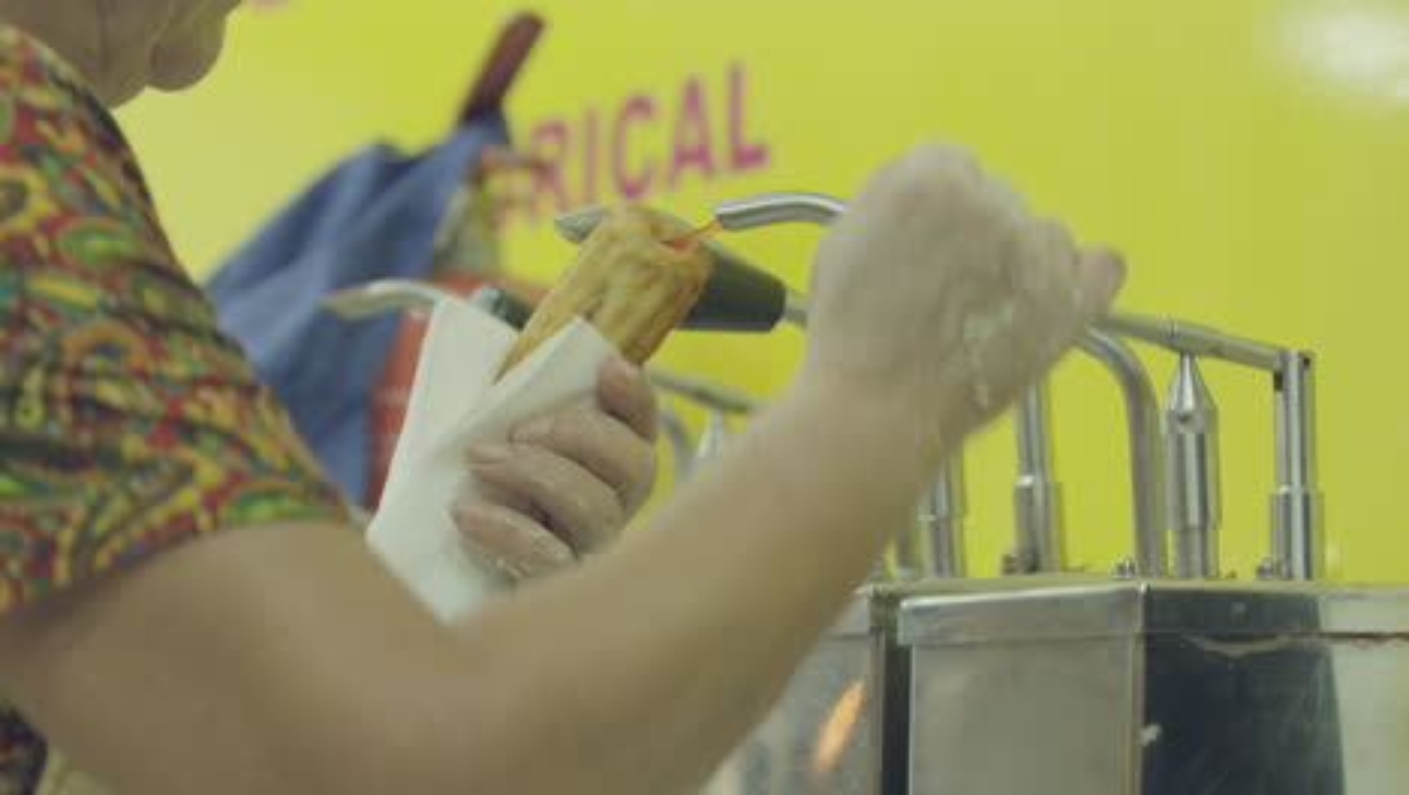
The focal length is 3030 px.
nearer to lens (the metal pipe located at (1139, 447) / the fried dough pastry located at (624, 284)):
the fried dough pastry
sensor-to-white paper napkin located at (462, 426) distance:
1.34 meters
